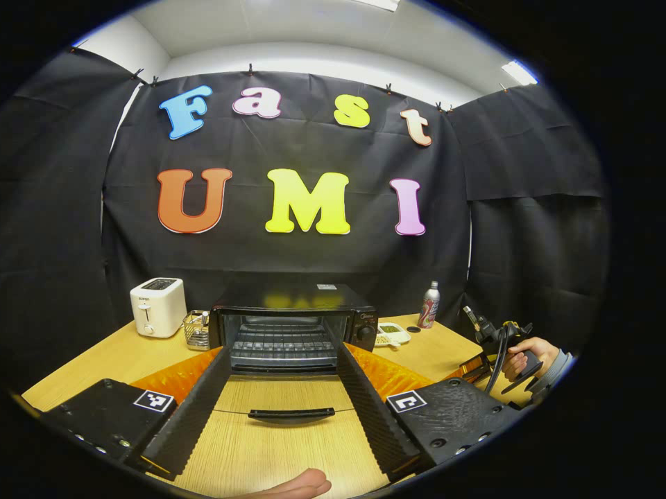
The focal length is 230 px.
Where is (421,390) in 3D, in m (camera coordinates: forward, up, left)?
(0.074, -0.069, -0.044)

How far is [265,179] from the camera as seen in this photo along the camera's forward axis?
0.801 metres

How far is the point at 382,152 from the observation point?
0.966m

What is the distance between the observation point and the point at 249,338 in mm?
471

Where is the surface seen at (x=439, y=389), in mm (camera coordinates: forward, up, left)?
(71, -68, -52)

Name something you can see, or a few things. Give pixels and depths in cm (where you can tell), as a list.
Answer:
- black electric oven [290, 315]: 37.4 cm
- small wire basket [197, 329]
- white toaster [158, 307]: 41.1 cm
- dark handle [290, 414]

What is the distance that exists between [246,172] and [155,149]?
441mm

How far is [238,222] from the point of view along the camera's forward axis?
76.4cm

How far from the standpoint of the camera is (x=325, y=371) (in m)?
0.409

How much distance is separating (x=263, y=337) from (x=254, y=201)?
0.561 meters

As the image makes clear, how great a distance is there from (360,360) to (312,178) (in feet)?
2.825

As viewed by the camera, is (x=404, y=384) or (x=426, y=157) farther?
(x=426, y=157)

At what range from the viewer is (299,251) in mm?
835

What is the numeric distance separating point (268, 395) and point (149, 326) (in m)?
0.370

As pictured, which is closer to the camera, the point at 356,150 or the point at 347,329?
the point at 347,329

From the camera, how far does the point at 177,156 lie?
2.166ft

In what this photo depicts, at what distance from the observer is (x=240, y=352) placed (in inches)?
15.85

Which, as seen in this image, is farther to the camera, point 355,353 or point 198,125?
point 198,125
